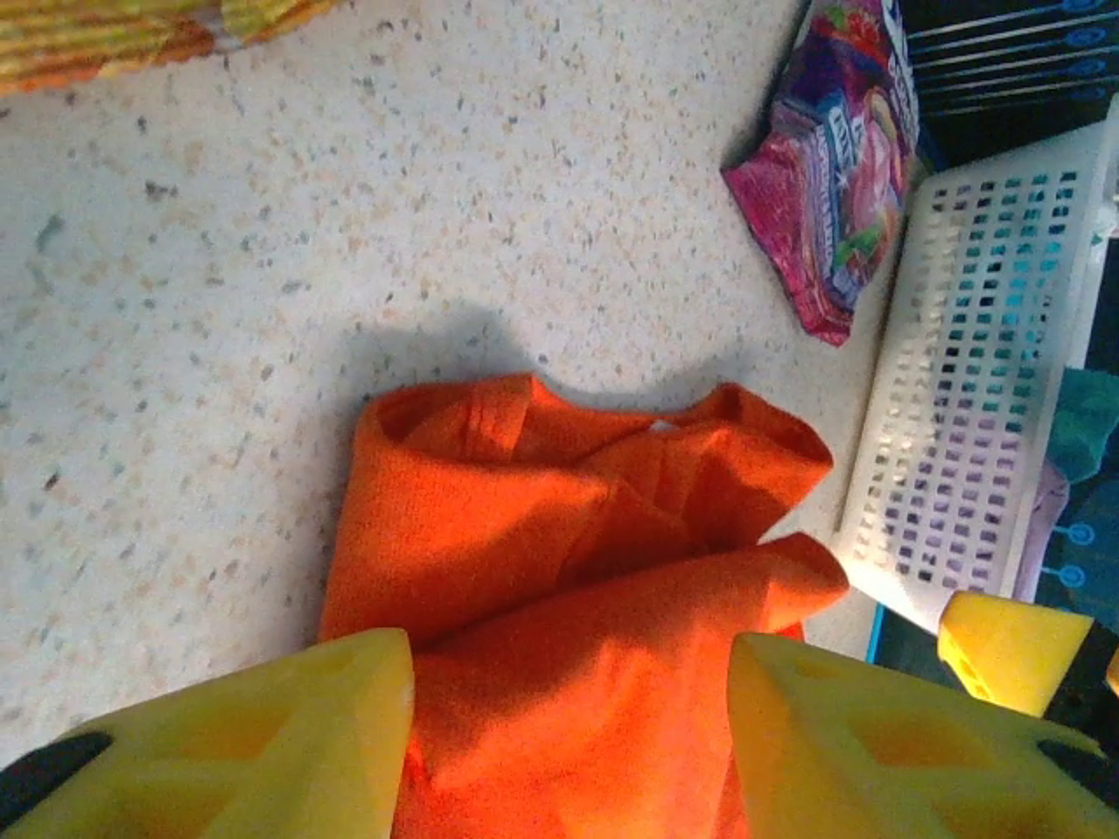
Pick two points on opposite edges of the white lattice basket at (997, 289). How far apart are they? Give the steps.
Actual size ≈ 29.5 cm
Edge pixels: (919, 625), (1029, 145)
Size in pixels = √((1029 - 919)² + (625 - 145)²) = 492 px
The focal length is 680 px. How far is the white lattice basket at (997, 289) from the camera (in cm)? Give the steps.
Distance from the camera = focal length × actual size / size in pixels = 680 × 29.5 / 492 = 40.8 cm
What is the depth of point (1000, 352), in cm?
38.9
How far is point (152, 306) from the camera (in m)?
0.120
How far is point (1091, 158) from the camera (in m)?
0.371
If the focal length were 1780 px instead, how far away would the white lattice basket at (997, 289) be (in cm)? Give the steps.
Distance from the camera = focal length × actual size / size in pixels = 1780 × 29.5 / 492 = 106.7 cm
